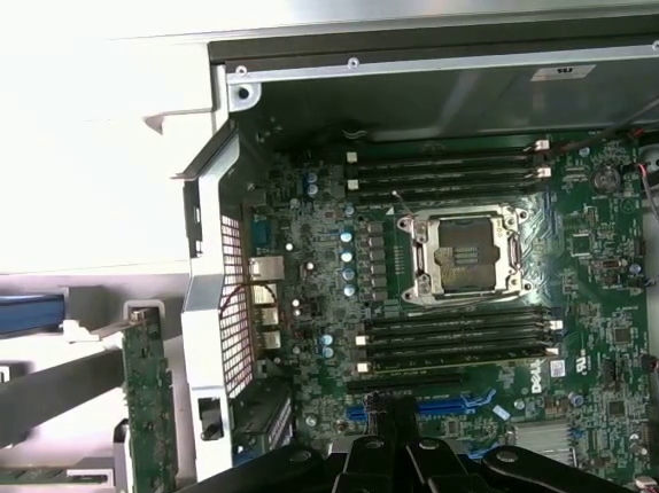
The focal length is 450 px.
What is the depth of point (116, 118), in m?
0.200
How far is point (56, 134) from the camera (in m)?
0.363
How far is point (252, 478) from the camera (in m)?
0.091
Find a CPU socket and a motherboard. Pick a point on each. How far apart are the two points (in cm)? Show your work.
CPU socket: pixel (465, 245), depth ≈ 34.8 cm
Motherboard: pixel (457, 274), depth ≈ 34.9 cm
Offset across the image ≈ 2.3 cm
Depth offset = 34.9 - 34.8 = 0.1 cm
Total distance = √(offset across the image² + depth offset²) = √(2.3² + 0.1²) = 2.3 cm
